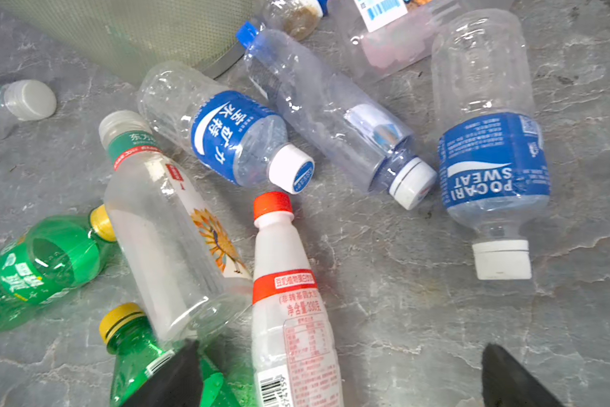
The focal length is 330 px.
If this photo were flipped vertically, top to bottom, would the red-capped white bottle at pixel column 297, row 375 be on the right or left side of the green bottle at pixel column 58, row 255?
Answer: Right
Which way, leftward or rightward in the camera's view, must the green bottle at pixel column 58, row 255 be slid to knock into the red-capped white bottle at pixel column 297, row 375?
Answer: Rightward
